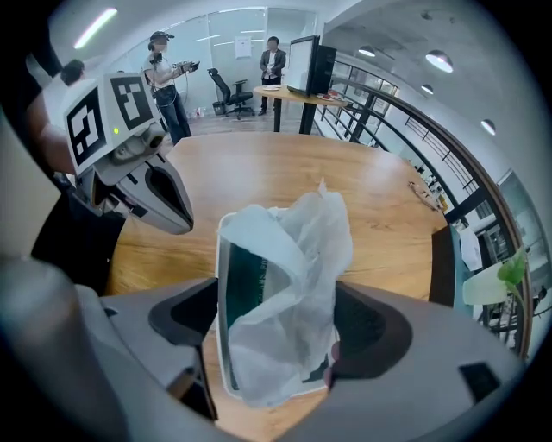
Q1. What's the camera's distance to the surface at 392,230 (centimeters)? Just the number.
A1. 23.4

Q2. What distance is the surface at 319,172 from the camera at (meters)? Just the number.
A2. 0.309

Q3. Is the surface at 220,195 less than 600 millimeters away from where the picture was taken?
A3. Yes.

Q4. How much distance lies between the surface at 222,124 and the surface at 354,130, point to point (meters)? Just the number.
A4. 2.264

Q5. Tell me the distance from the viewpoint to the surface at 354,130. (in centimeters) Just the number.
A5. 119.3

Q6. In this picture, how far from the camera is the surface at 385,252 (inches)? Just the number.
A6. 8.2

